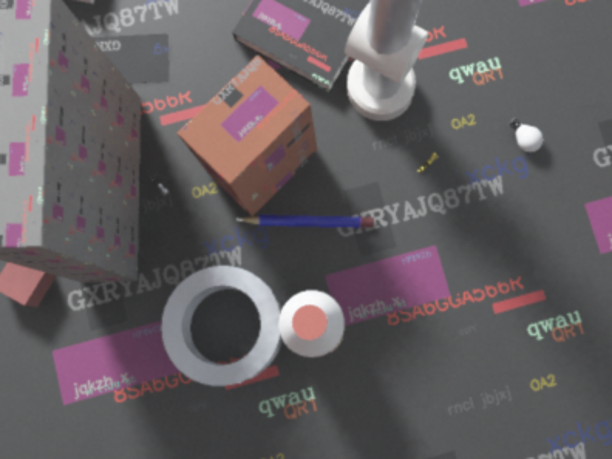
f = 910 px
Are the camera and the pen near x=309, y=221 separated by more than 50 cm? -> yes
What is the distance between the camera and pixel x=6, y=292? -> 91.3 cm
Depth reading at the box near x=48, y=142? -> 67.2 cm
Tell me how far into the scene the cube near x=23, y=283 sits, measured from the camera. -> 91.4 cm
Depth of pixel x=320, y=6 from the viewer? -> 94.9 cm
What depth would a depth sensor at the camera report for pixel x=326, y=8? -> 94.8 cm
